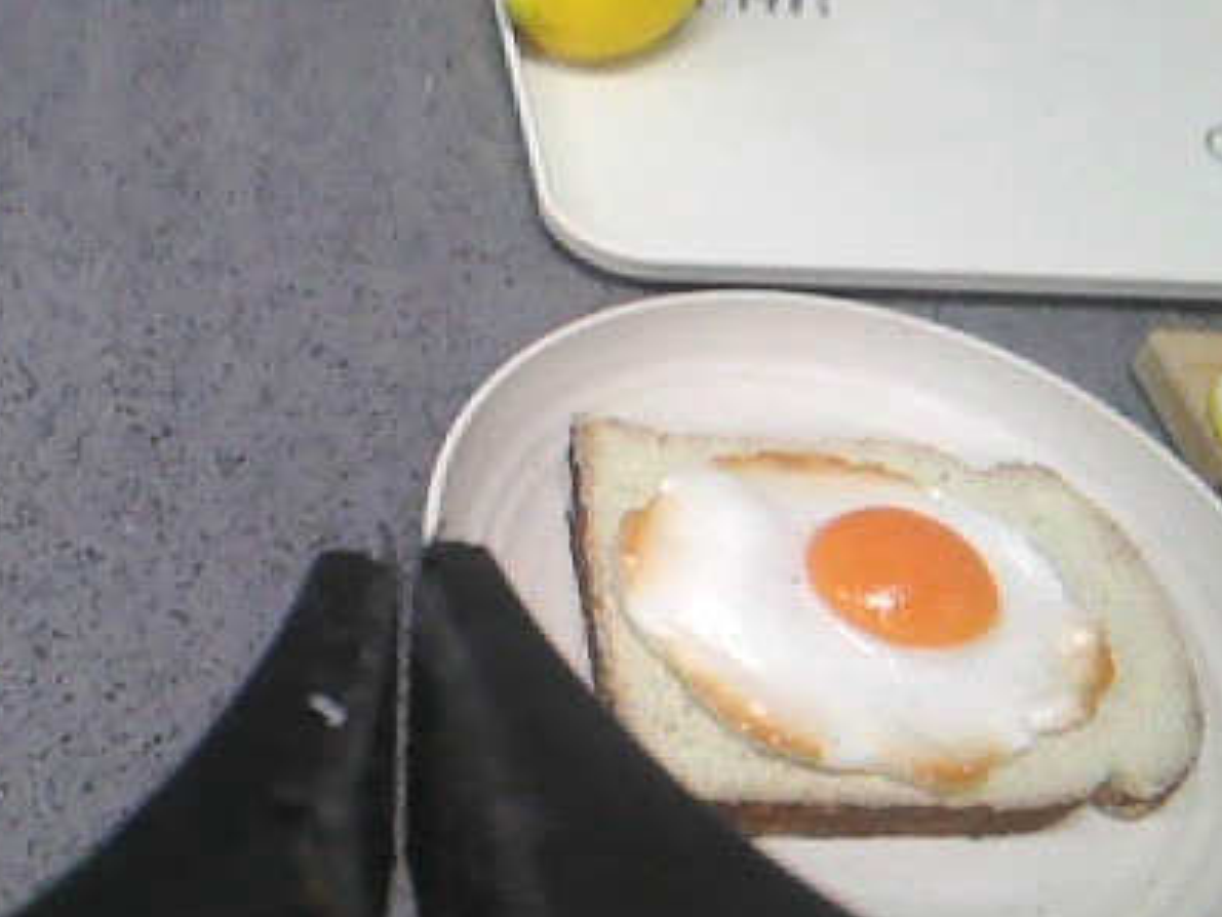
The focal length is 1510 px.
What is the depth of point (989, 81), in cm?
56.9
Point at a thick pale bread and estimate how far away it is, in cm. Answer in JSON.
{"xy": [1118, 764], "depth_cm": 31.9}
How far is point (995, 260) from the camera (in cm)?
47.9
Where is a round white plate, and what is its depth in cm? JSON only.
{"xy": [1097, 915], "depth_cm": 30.6}
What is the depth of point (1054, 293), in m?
0.465
